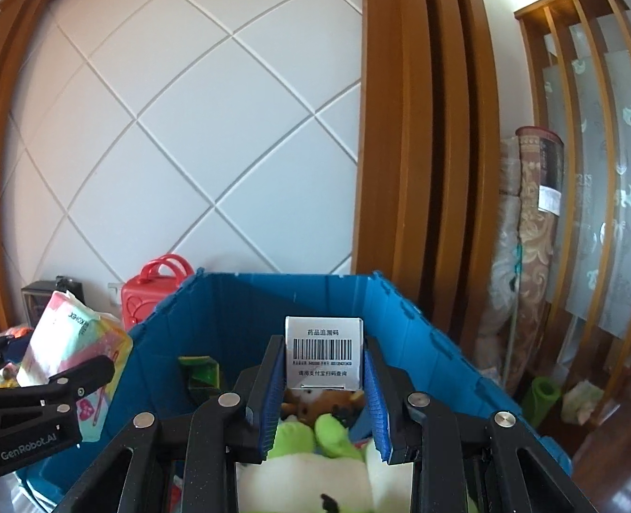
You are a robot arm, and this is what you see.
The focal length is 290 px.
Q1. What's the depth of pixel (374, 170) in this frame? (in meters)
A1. 0.793 m.

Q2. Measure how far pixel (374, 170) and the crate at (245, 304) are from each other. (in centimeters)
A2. 50.4 cm.

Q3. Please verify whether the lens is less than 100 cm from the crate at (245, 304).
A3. Yes.

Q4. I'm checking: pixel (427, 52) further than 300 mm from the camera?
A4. Yes.

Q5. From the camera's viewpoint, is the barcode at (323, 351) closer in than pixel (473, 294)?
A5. Yes.

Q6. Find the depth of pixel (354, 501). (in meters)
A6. 0.159 m.

